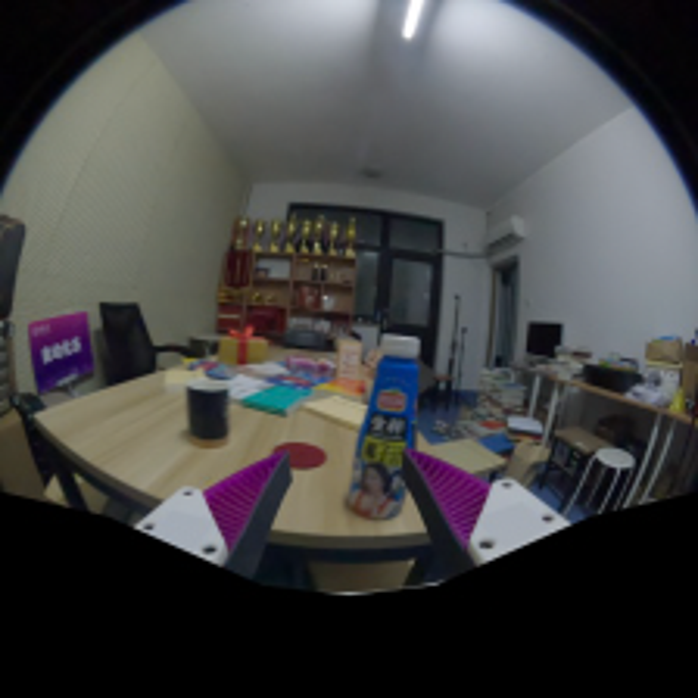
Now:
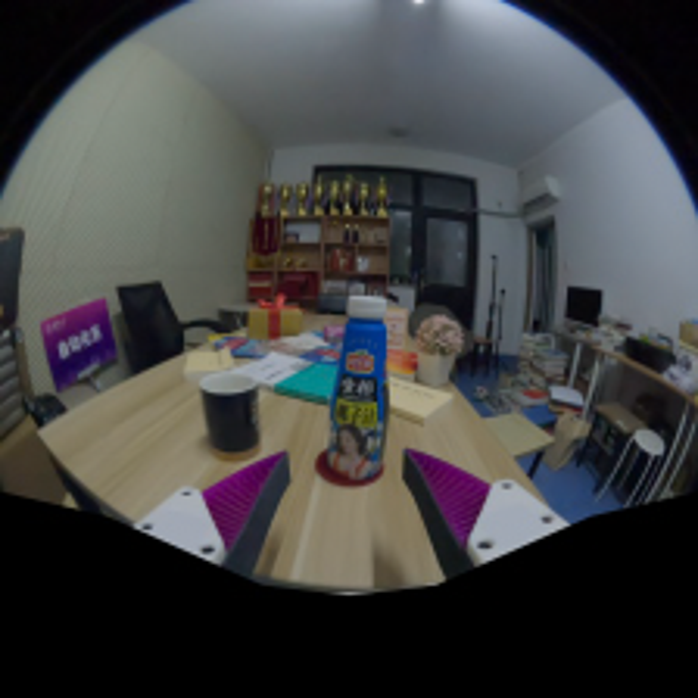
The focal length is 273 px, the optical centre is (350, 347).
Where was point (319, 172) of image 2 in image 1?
[293, 210]
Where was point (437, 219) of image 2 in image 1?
[403, 260]
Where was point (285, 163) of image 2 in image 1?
[262, 198]
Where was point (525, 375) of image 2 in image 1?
[484, 408]
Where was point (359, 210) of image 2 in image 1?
[328, 249]
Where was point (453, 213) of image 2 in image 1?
[419, 254]
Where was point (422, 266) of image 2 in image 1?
[385, 306]
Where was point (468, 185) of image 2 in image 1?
[436, 226]
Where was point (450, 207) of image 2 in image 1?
[416, 248]
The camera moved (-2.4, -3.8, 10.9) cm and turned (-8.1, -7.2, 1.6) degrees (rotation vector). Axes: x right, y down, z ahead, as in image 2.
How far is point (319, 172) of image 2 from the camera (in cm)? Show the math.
Same point in image 1: (293, 210)
Lens distortion: too large to triangulate
Depth by eye ≈ 328.2 cm
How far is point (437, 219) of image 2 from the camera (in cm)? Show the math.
Same point in image 1: (403, 260)
Lens distortion: too large to triangulate
Depth by eye ≈ 337.8 cm
